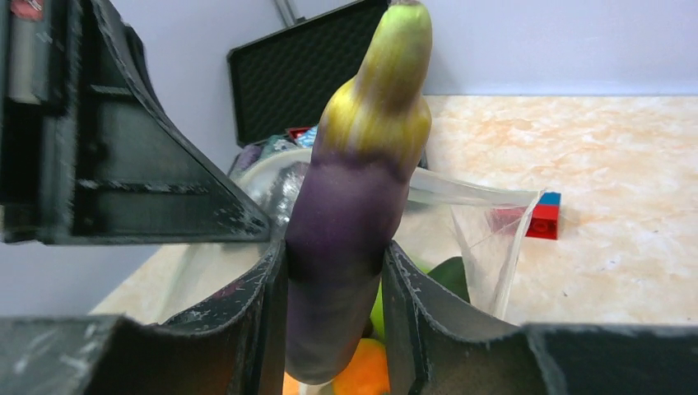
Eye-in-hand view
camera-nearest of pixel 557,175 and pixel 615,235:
pixel 615,235
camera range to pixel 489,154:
19.7 inches
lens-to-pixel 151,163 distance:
6.0 inches
